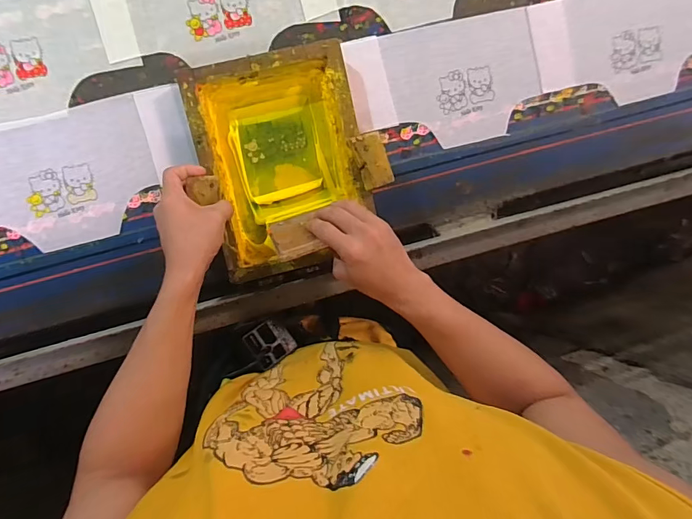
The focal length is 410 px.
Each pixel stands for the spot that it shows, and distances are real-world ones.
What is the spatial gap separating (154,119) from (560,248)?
165.9cm

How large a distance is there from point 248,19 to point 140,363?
44.9cm

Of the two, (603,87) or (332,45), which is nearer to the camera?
(332,45)

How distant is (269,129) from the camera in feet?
1.788

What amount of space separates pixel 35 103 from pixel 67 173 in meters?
0.092

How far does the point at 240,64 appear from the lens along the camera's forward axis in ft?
1.628

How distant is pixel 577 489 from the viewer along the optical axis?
0.844 feet

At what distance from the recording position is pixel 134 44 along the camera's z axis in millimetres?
504

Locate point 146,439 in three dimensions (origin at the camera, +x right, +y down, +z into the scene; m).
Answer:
(-0.200, 0.179, 0.395)

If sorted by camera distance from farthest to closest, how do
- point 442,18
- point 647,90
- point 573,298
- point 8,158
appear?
point 573,298
point 647,90
point 442,18
point 8,158

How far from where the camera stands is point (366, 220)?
450 mm

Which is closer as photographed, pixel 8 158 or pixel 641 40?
pixel 8 158

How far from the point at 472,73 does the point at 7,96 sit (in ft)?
1.997

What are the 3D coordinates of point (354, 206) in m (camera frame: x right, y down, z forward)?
(0.008, -0.059, 0.460)

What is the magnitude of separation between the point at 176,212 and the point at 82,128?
8.05 inches

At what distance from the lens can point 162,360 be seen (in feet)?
1.365

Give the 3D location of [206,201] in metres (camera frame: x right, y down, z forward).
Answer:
(-0.167, -0.069, 0.477)

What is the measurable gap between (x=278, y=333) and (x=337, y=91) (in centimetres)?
32.3

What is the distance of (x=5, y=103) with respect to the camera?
0.479m

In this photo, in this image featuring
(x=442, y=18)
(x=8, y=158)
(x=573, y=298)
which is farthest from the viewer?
(x=573, y=298)

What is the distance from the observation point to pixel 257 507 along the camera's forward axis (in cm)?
26.2

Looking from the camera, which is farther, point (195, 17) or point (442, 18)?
point (442, 18)

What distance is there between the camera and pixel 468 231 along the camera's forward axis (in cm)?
60.4
